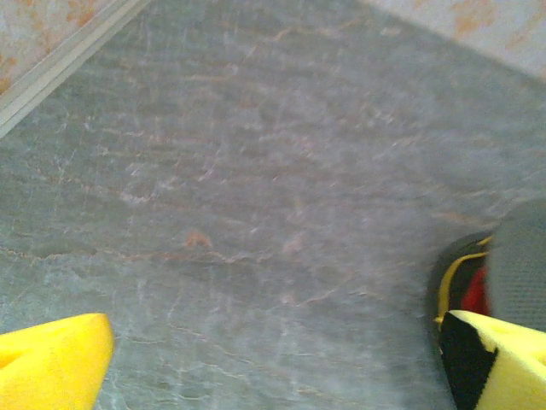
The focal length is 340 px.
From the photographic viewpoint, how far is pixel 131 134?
0.286 m

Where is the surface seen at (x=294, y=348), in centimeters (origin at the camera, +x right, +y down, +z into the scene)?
(1.8, 9.8, 23.1)

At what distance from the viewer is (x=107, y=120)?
0.288m

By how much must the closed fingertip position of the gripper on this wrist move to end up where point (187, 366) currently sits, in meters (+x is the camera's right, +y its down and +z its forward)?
(-0.053, 0.067, 0.118)

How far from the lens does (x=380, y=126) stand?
14.05 inches

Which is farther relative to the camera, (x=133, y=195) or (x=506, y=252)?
(x=133, y=195)

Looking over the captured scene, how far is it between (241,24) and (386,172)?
0.793 feet

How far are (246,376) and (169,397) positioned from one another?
0.048 m

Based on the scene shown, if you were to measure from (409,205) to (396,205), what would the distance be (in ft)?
0.048

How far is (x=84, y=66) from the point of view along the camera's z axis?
1.018 ft

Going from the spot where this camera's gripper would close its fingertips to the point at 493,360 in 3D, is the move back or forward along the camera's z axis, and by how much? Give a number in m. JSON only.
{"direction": "back", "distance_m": 0.023}

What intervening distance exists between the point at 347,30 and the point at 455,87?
0.509 feet

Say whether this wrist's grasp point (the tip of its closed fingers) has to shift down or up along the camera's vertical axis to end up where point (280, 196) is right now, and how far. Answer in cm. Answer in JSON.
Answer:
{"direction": "up", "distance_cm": 4.3}

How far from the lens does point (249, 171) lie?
29.3 cm

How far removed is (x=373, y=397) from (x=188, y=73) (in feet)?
1.058

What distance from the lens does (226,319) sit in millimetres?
230

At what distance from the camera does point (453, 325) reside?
86 millimetres

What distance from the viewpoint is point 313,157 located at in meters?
0.316

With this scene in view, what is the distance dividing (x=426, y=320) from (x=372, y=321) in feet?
0.155

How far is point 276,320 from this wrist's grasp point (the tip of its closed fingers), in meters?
0.151

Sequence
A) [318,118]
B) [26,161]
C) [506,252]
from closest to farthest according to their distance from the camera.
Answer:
[506,252] → [26,161] → [318,118]

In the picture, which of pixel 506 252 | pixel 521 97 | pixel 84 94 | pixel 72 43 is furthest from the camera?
pixel 521 97

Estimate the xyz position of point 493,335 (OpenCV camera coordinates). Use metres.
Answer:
(0.050, 0.029, 0.074)

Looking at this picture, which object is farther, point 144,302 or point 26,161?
point 26,161

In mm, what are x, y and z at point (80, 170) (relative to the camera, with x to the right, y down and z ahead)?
(-147, -28, 260)

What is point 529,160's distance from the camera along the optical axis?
15.12 inches

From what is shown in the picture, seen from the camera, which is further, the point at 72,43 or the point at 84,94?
the point at 72,43
